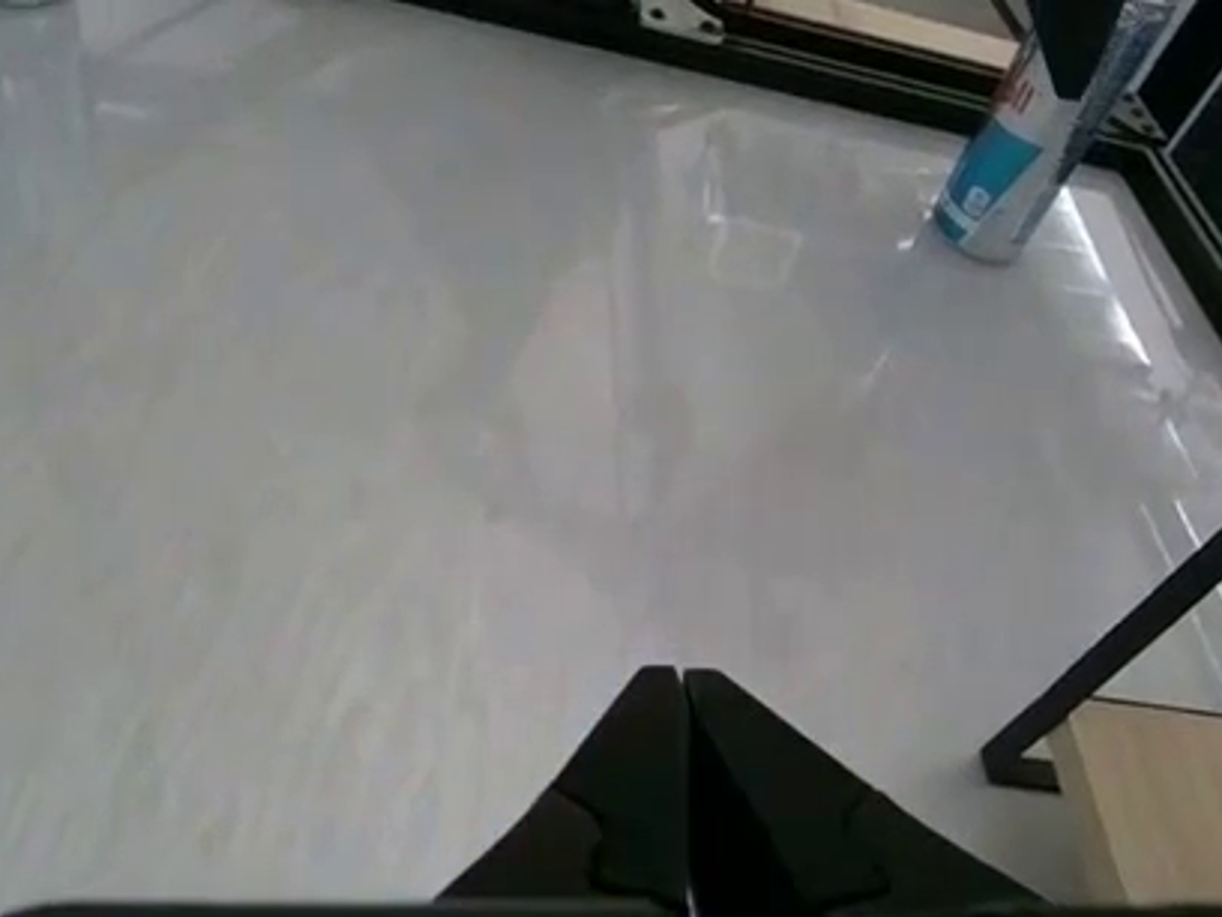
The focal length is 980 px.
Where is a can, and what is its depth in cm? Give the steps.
Pixel: (1028, 148)
Opposite edges: (1002, 86), (1088, 142)
Size in the image = sqrt((1088 - 1002)^2 + (142 - 86)^2) = 103 px
Physical size: about 4.9 cm
Distance from the camera = focal length * physical size / size in the image = 980 * 4.9 / 103 = 46.6 cm
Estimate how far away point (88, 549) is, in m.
0.293
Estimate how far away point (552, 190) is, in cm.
46.6
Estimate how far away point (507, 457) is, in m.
0.354
